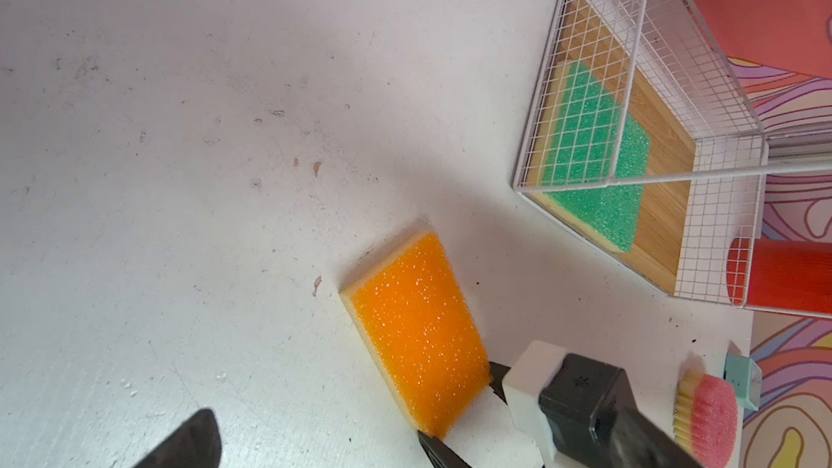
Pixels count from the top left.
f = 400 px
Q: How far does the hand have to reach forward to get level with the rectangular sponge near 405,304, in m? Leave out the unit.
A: 0.134
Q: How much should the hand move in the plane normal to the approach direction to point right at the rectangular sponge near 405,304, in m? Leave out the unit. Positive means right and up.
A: (-0.005, -0.075)
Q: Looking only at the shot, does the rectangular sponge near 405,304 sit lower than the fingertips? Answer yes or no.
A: no
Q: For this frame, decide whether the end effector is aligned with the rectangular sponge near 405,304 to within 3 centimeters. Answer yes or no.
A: no
